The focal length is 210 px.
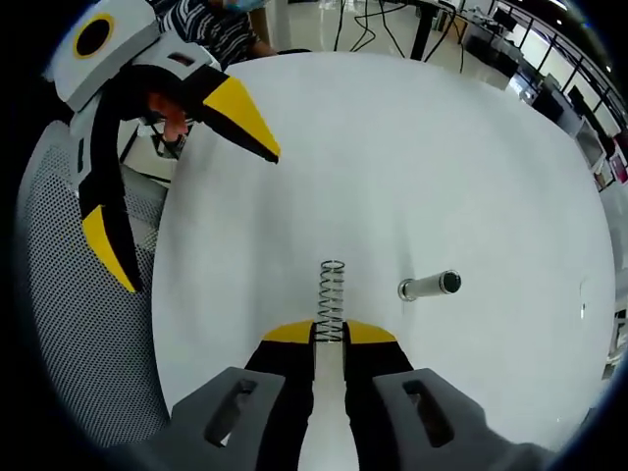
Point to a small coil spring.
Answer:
(333, 295)

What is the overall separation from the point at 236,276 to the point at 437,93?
0.337m

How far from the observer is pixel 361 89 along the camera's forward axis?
0.212m

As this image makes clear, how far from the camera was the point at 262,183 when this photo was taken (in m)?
0.166

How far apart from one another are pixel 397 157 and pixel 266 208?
125 millimetres

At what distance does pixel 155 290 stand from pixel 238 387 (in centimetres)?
14.8

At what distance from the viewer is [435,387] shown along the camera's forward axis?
4.4 cm

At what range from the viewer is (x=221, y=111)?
0.074 meters

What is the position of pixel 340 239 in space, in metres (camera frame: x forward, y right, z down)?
(0.148, 0.014, 0.005)

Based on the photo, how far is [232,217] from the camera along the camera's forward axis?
156 millimetres

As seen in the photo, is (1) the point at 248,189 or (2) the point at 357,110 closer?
(1) the point at 248,189

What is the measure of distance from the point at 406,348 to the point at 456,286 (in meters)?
0.071

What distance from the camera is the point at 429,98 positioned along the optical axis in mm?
211

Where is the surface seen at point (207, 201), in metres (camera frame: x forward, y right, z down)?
(0.162, -0.101, -0.027)

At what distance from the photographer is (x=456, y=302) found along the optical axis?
129mm

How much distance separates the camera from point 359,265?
0.142 metres

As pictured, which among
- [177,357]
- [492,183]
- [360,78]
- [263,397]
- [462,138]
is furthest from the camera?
[360,78]

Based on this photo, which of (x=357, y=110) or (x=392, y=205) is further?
(x=357, y=110)
